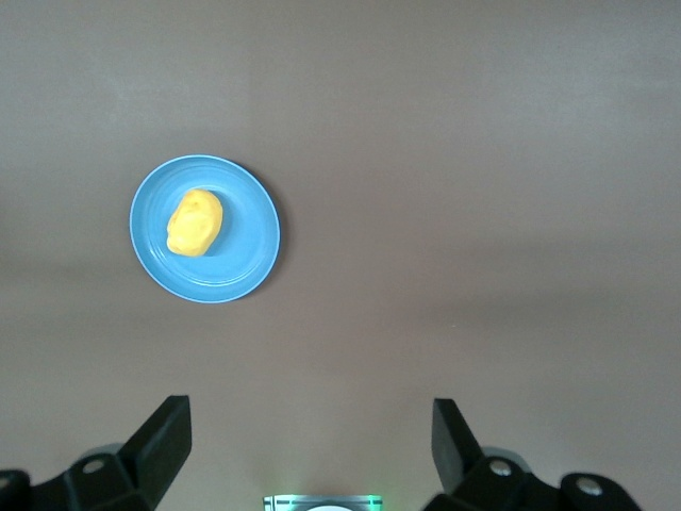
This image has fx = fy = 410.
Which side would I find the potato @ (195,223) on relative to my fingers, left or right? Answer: left
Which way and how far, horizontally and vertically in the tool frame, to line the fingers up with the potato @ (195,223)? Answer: left by 6.6 inches; up by 2.4 inches
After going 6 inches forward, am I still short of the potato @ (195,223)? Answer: yes
